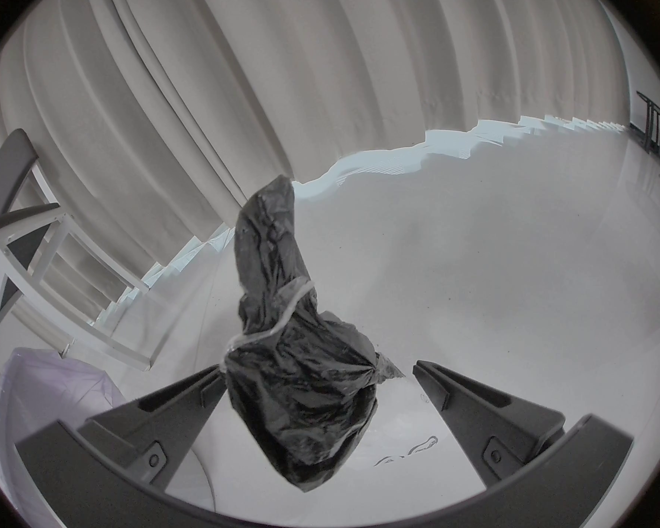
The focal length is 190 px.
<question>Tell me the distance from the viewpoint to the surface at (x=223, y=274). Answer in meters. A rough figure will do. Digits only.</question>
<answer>0.39</answer>
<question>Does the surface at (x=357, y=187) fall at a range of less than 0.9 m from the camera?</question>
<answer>Yes.</answer>
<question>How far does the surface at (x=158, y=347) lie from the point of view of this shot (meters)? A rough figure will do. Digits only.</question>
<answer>0.30</answer>
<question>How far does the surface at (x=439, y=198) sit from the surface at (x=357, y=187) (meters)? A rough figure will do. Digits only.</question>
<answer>0.19</answer>
